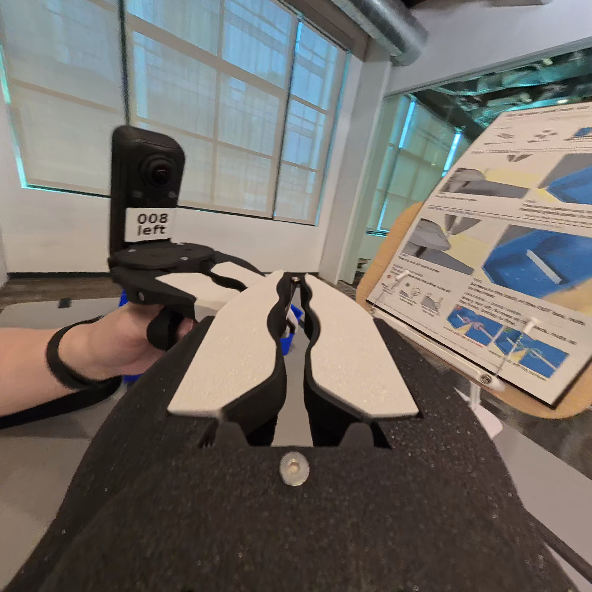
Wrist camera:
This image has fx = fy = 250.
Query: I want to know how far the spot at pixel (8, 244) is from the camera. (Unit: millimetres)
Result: Approx. 1998 millimetres
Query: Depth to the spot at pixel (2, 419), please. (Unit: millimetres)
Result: Approx. 289 millimetres
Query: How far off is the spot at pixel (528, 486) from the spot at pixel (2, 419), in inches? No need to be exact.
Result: Approx. 26 inches
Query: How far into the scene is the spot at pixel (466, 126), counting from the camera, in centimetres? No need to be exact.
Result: Approx. 457 centimetres
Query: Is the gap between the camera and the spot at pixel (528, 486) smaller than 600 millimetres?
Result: Yes
